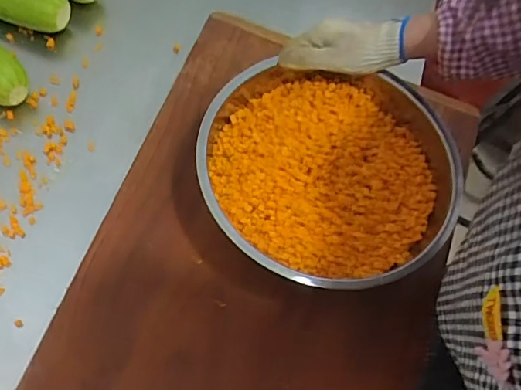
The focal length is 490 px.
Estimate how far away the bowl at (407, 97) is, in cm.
60.8
